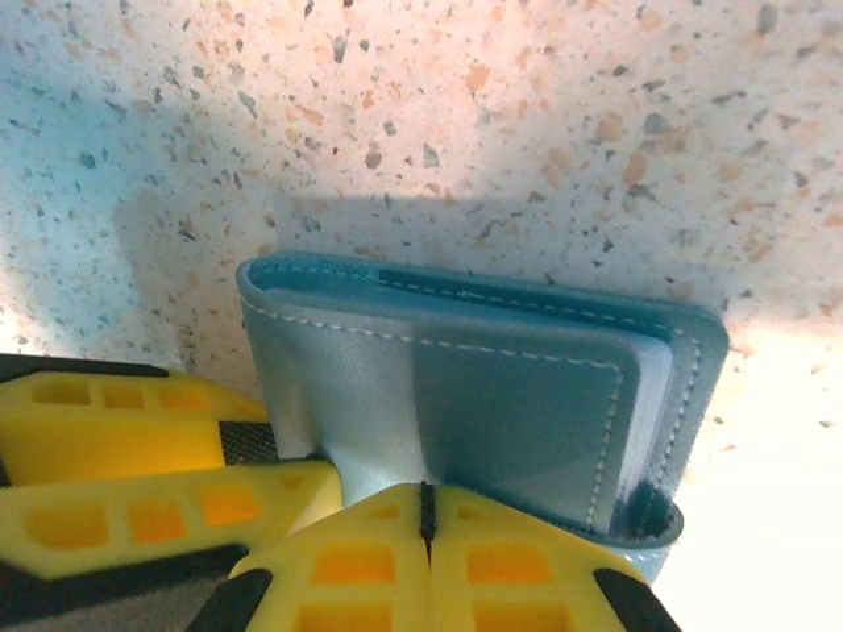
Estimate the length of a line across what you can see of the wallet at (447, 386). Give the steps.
Actual size ~ 7.9 cm
Opposite edges: (249, 337), (690, 446)
Size in the image = sqrt((690 - 249)**2 + (446 - 337)**2) = 454 px
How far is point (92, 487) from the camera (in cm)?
7.9
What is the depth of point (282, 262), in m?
0.098
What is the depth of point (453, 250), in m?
0.090
